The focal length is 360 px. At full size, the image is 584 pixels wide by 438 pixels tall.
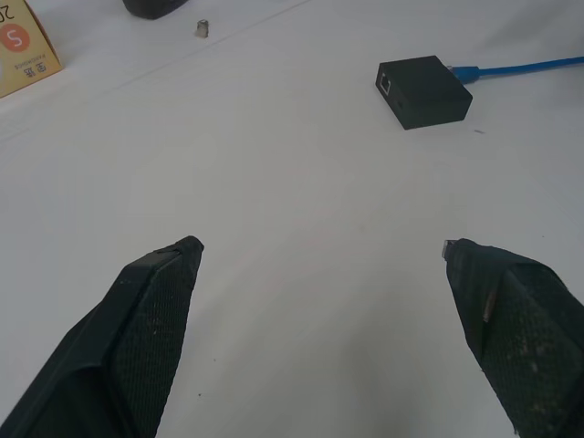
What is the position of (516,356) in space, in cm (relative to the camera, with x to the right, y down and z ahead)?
(4.3, 2.6, 6.9)

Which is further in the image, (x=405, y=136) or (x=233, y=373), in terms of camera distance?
(x=405, y=136)

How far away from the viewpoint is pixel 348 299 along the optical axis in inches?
6.53

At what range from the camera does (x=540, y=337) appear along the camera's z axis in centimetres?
6.3

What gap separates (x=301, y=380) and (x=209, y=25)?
0.334 meters

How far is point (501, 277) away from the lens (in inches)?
2.91

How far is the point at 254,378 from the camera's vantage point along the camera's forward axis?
0.144 meters

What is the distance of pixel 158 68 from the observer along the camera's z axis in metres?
0.301

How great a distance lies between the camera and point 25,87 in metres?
0.293

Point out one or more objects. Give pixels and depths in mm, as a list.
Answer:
- box [424, 91]: 236 mm

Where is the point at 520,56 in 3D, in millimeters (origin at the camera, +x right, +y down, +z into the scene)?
(188, -137, 293)

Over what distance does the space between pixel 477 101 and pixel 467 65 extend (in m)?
0.047

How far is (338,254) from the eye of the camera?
0.184m

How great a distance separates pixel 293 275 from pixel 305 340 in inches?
1.34

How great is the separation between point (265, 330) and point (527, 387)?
0.112m

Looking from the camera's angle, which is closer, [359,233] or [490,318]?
[490,318]

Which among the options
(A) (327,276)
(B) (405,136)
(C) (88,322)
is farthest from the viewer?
(B) (405,136)

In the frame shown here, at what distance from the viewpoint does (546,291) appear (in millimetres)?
66
